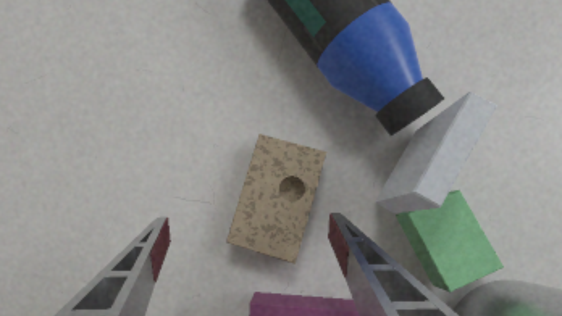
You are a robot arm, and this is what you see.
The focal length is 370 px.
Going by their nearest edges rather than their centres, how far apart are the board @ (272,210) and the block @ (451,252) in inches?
1.8
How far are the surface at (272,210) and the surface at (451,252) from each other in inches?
3.5
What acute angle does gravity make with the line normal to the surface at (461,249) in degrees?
0
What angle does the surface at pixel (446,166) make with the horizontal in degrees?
0
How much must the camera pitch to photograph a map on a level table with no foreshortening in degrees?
10
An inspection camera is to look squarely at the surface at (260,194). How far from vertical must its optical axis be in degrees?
0
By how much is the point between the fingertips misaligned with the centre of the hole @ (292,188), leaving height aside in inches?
1.1
